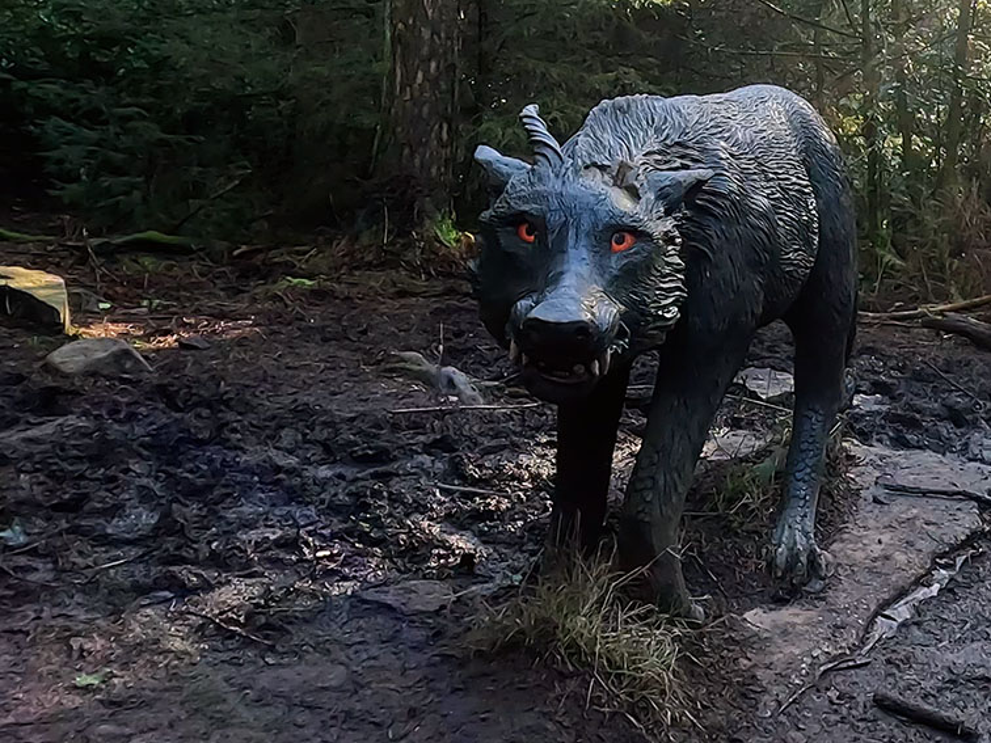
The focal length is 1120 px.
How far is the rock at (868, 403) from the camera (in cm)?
618.0
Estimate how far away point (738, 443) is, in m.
5.035
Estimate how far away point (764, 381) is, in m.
6.152
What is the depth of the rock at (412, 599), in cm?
360.5
